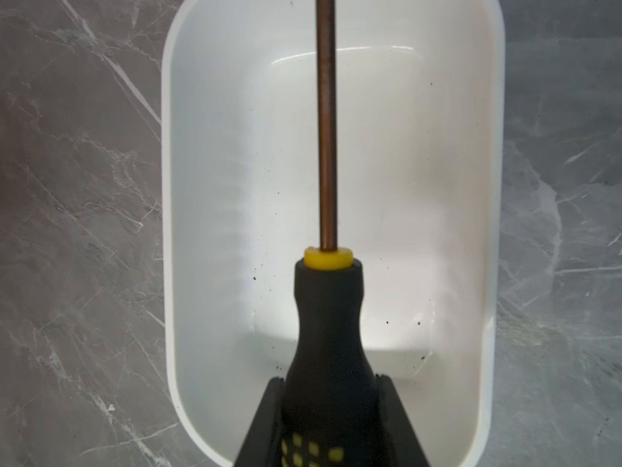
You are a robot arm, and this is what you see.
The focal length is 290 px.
camera range to the surface at column 18, row 264 = 300mm
shallower of the surface at column 67, row 306 and the surface at column 587, row 87 = The surface at column 587, row 87
the surface at column 138, row 375 camera distance = 264mm
camera range to the surface at column 421, row 374 = 187mm
Euclidean distance the surface at column 18, row 264 to the surface at column 421, row 374 = 363mm
the surface at column 581, row 174 range from camera = 155mm
